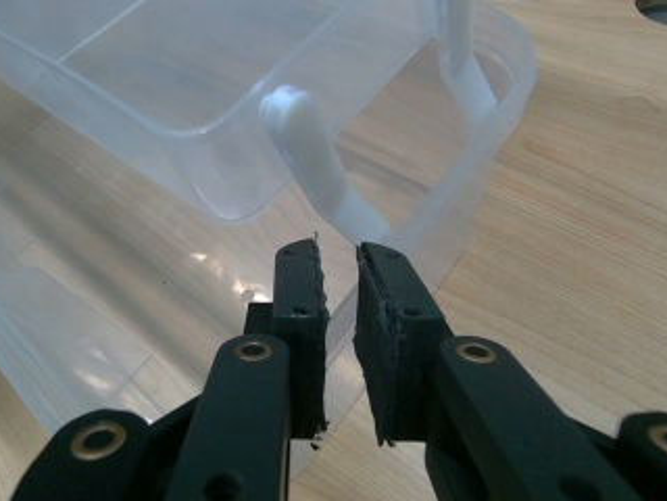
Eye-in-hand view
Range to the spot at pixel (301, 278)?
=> 3.7 inches
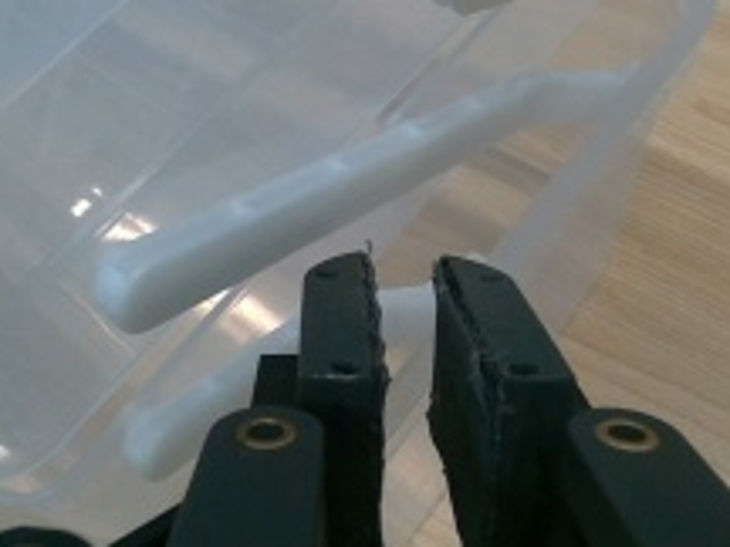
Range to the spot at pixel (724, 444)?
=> 7.8 inches
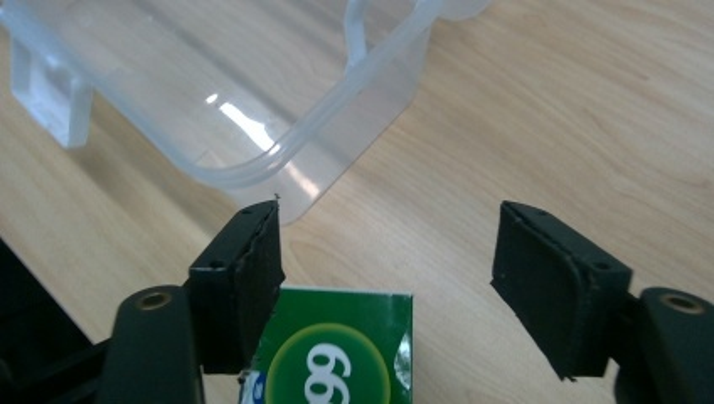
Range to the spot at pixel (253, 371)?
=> 6.3 inches
